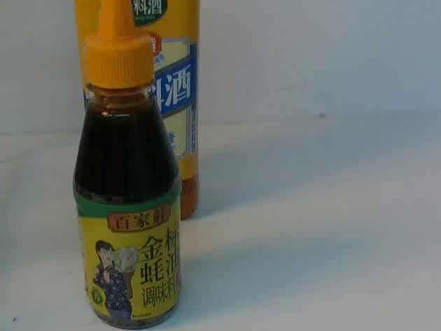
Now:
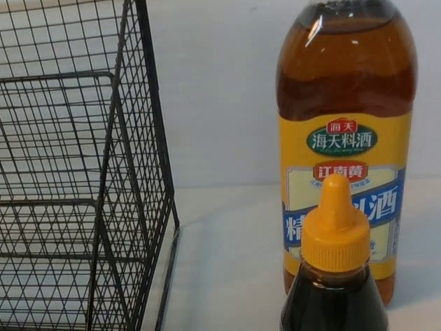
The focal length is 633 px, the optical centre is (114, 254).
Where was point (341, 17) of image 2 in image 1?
out of view
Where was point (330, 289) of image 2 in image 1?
[116, 117]
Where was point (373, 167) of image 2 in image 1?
[166, 39]
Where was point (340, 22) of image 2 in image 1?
out of view
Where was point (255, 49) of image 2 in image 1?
out of view
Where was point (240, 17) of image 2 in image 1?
out of view
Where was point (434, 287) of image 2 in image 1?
[234, 201]
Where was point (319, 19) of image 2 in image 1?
out of view
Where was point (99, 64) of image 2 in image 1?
out of view
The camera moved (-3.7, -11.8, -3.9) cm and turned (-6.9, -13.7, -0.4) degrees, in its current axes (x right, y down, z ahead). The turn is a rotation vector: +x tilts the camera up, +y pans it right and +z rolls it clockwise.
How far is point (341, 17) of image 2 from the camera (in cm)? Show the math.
In image 1: out of view, so can't triangulate
Depth by eye ≈ 34.0 cm
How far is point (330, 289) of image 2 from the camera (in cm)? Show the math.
In image 1: (116, 117)
Lens distortion: small
Corrected for the turn = (116, 117) rotated by (6.9, 13.7, 0.4) degrees = (275, 29)
Disparity in y = 29 − 289 = -260 px
Pixels from centre = 29 − 254 = -225 px
Depth = (focal length × move down − pixels from centre × move ahead) ÷ disparity = (633 × (-11.8) − (-225) × (-3.9)) ÷ (-260) = (-7469.4 − 877.5) ÷ (-260) = -8346.9 ÷ (-260) = 32.1 cm
